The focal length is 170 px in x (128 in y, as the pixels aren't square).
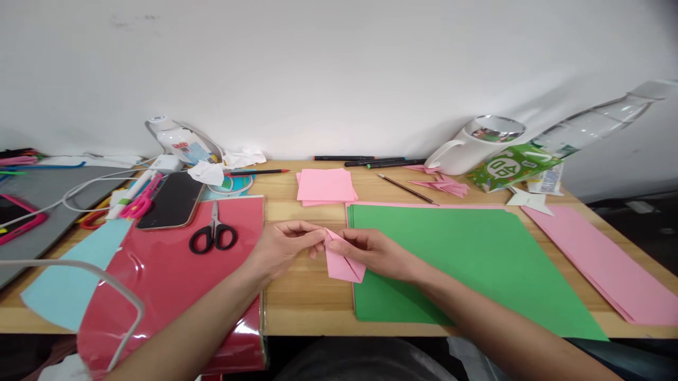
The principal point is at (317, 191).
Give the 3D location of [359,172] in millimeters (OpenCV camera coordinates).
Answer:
(97, -59, 387)

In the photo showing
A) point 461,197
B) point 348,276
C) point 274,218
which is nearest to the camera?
point 348,276

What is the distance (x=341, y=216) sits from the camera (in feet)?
1.027

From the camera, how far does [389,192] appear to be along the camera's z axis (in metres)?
0.346

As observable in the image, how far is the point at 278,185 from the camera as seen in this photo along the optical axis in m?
0.366

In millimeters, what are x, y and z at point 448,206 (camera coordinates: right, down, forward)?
(256, 36, 327)

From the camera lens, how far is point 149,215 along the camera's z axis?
284 millimetres

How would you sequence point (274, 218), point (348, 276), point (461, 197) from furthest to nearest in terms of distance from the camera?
point (461, 197)
point (274, 218)
point (348, 276)

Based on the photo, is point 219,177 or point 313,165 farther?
point 313,165

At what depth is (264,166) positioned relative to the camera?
39.6cm

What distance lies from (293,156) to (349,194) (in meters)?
0.195

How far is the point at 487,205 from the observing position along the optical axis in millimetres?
328

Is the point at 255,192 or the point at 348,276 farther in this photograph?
the point at 255,192

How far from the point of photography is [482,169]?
34.1 centimetres

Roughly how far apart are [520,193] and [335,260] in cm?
42.2

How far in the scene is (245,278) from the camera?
17.7 cm

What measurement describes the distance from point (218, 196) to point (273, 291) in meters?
0.241

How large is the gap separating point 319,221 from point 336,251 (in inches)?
4.32

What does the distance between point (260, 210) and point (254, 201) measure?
1.11 inches

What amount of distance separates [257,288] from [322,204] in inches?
7.63

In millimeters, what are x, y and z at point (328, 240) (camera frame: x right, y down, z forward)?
(15, 83, 218)

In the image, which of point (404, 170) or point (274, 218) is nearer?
point (274, 218)

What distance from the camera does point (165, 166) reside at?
35.2 cm
